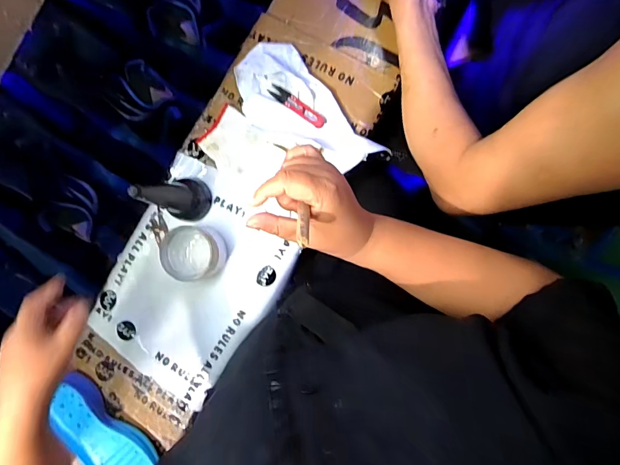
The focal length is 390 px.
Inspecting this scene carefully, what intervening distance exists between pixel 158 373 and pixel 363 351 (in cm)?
44.8

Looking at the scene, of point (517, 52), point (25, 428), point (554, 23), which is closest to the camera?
point (25, 428)

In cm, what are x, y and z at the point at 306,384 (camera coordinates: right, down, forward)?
(-0.2, 11.7, 29.9)

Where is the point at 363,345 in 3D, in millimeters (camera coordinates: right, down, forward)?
(45, 94, 324)

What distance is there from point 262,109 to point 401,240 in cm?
33.9

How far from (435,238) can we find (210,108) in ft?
1.409

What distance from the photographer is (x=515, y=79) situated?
0.587m

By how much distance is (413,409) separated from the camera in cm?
26.8

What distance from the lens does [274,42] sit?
60.8 centimetres

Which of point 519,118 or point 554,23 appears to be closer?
point 519,118

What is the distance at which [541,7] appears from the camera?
625mm

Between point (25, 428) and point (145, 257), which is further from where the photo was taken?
point (145, 257)

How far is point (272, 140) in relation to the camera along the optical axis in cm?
60.0

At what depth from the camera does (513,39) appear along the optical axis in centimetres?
65.9

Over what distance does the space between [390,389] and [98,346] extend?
562 millimetres

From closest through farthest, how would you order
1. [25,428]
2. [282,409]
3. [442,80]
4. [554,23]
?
1. [282,409]
2. [25,428]
3. [442,80]
4. [554,23]

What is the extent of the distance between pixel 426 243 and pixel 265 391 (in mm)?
208

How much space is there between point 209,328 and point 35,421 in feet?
0.862

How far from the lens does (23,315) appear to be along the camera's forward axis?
1.404 feet

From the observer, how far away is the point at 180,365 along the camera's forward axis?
0.626m

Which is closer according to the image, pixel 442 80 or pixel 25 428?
pixel 25 428

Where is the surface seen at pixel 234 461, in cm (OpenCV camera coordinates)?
(-5.0, 15.5, 26.3)

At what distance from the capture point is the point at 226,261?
615 millimetres
